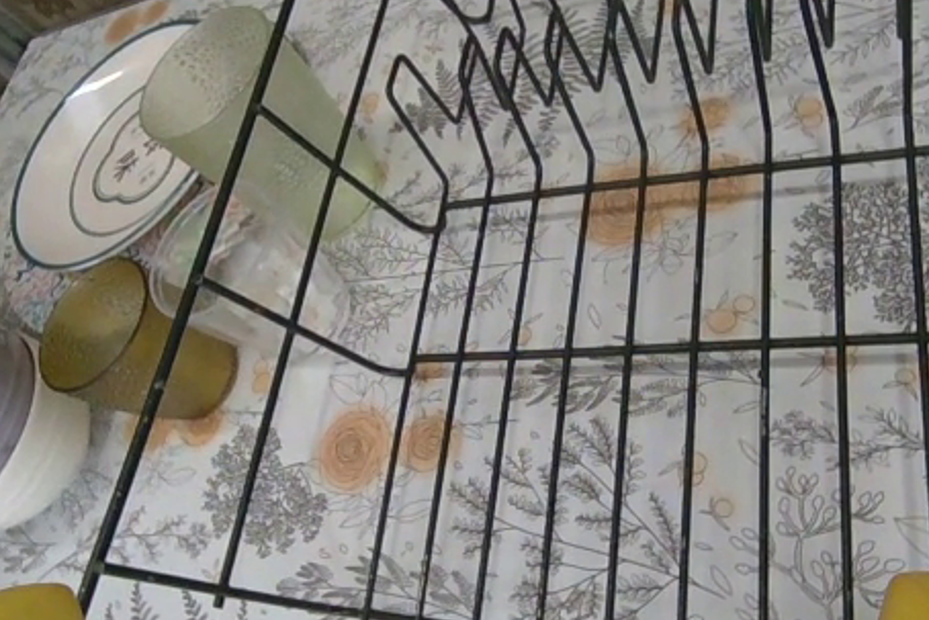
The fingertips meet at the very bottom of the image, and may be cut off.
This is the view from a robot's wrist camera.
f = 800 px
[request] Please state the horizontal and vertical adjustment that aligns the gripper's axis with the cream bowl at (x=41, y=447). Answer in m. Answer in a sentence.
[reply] Move the gripper 0.223 m to the left and 0.166 m down.
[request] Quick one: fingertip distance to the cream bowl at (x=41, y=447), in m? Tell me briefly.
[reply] Looks like 0.392 m.
